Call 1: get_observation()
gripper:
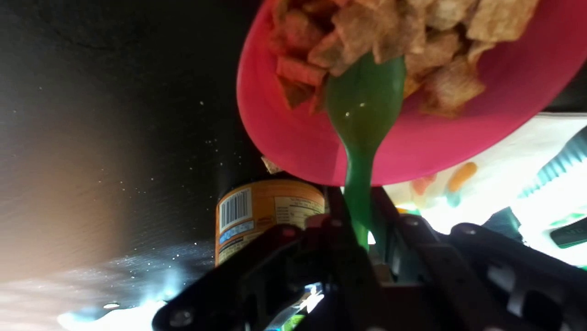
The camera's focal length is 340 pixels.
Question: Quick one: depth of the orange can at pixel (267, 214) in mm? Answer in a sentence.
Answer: The depth is 213 mm.

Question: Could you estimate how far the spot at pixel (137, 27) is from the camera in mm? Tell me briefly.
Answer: 138 mm from the camera.

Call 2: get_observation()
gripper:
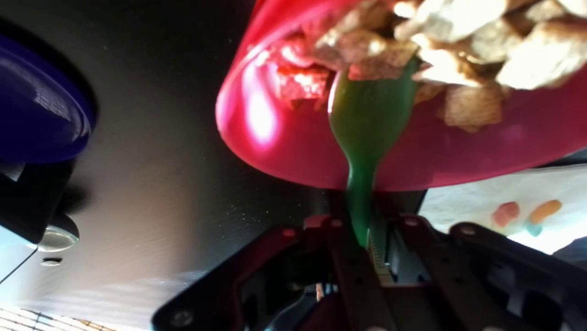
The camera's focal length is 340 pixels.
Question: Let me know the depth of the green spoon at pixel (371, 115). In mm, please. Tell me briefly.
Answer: About 128 mm from the camera.

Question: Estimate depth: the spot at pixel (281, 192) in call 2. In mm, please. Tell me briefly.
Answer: Close to 244 mm.

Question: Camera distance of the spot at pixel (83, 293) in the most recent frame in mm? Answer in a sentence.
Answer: It's 444 mm away.

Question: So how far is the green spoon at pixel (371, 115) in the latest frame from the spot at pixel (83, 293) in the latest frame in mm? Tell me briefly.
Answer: About 480 mm apart.

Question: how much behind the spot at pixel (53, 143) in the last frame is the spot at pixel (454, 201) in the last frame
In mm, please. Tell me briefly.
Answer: 67 mm more distance.

